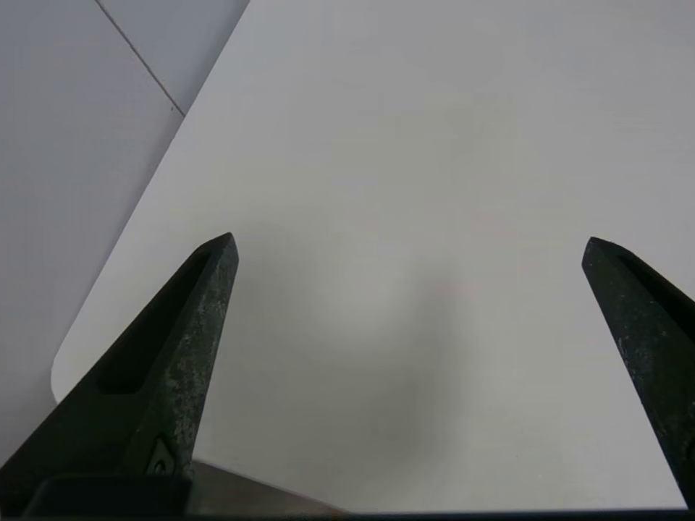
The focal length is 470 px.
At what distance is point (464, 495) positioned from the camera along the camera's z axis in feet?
0.62

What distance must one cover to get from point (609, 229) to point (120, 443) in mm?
230

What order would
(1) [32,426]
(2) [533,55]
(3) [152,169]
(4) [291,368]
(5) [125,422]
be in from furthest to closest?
(3) [152,169] > (2) [533,55] > (1) [32,426] > (4) [291,368] > (5) [125,422]

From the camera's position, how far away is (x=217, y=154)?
29.9 centimetres

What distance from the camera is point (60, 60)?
0.24 m

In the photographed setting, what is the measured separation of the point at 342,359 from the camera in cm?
22.5

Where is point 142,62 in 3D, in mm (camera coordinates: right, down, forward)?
(-122, -118, 286)

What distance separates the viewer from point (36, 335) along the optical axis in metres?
0.25

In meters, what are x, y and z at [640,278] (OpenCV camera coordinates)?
(0.064, 0.004, 0.098)

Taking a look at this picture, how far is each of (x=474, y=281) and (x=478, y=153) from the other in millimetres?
77

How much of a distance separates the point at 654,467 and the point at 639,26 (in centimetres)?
25.2

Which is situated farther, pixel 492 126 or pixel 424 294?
pixel 492 126

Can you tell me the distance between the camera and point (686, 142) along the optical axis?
23.4 cm

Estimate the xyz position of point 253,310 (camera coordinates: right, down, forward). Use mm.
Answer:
(-49, 26, 247)

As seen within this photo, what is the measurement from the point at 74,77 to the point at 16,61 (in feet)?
0.10

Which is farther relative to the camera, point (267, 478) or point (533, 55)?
point (533, 55)

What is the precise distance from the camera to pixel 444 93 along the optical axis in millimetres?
282

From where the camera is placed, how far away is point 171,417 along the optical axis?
0.265 ft

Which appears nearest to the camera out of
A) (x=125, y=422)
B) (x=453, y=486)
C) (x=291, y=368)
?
(x=125, y=422)

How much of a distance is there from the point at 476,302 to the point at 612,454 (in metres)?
0.09

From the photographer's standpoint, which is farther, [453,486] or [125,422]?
[453,486]

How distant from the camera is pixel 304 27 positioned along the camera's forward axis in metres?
0.33

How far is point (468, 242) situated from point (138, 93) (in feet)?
0.70
